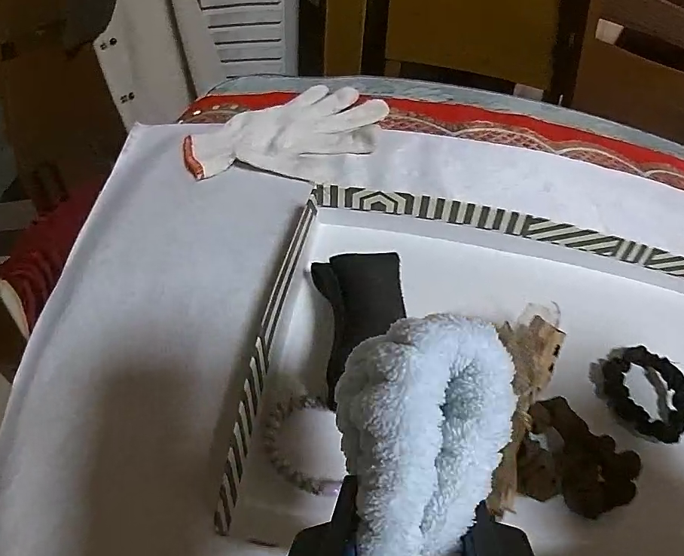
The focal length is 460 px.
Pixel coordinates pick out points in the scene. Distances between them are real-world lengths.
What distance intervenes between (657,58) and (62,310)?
45.88 inches

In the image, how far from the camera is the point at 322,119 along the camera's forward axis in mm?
427

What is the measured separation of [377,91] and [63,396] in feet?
1.394

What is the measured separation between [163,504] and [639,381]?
0.297 metres

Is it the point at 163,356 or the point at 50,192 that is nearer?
the point at 163,356

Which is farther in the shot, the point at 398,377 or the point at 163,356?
the point at 163,356

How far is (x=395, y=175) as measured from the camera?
382mm

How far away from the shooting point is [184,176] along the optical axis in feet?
1.264

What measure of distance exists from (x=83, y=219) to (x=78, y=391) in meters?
0.743

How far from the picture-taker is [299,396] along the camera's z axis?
0.802 ft

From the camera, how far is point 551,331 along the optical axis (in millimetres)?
235

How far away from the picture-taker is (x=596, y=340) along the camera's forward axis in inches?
10.67

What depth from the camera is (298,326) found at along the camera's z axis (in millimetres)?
278

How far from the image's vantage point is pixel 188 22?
2.446 ft

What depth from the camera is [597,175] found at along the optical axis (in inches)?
16.00

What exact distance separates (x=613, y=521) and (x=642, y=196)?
334 mm

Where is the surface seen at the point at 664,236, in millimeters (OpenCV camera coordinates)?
(292, -53, 353)

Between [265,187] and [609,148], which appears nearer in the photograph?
[265,187]

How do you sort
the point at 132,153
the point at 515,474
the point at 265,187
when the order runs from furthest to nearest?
the point at 132,153, the point at 265,187, the point at 515,474

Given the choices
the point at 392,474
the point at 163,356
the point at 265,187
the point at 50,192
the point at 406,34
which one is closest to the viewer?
the point at 392,474

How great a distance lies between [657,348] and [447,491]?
270 mm

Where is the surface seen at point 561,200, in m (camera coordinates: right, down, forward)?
(0.189, -0.075, 0.373)

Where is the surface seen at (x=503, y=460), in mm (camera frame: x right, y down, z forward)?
(72, 81, 186)
